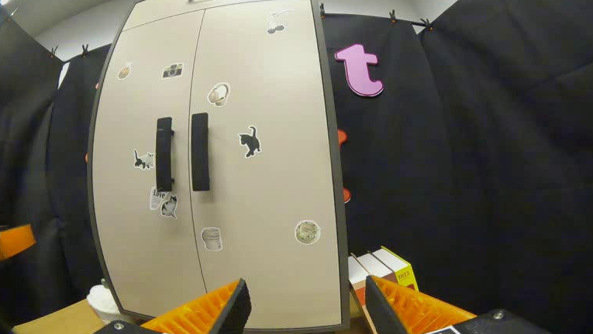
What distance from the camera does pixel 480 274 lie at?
2.152 feet

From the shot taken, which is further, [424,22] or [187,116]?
[424,22]

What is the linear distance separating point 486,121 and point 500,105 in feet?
0.304

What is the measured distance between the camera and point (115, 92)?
44.3 cm

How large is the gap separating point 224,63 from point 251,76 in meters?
0.072

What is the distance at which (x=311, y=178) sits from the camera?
42.9cm

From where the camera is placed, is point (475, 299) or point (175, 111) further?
point (475, 299)

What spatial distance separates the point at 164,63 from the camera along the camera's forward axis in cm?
45.2

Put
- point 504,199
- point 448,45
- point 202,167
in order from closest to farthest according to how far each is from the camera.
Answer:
1. point 202,167
2. point 504,199
3. point 448,45

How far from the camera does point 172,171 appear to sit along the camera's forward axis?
0.428 metres

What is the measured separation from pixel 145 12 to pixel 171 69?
0.320 meters

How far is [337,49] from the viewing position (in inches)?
38.00

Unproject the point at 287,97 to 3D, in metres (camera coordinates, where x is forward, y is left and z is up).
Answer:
(0.442, 0.016, 0.146)

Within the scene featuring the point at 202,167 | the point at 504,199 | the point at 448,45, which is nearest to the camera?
the point at 202,167

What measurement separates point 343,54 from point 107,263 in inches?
45.78

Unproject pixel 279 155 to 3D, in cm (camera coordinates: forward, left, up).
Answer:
(43.2, 3.0, 2.3)

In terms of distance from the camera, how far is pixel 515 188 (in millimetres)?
572

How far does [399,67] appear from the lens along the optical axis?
954 millimetres

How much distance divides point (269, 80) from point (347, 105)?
1.845 ft

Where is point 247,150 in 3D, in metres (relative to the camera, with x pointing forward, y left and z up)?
(0.432, 0.086, 0.032)

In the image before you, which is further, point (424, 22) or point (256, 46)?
point (424, 22)

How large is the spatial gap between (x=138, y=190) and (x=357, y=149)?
2.461 feet

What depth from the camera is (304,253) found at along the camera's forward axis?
41.7cm
